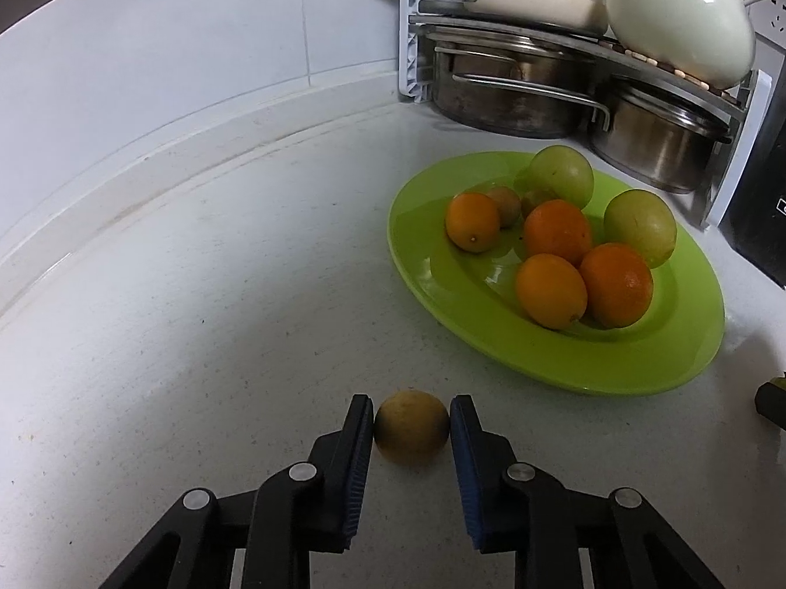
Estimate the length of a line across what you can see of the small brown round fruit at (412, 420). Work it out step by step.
Actual size ≈ 2.7 cm
Opposite edges: (406, 465), (417, 390)
Apparent size = √((417 - 406)² + (465 - 390)²) = 76 px
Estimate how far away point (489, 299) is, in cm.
17.1
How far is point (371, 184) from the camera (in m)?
0.269
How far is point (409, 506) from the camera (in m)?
0.118
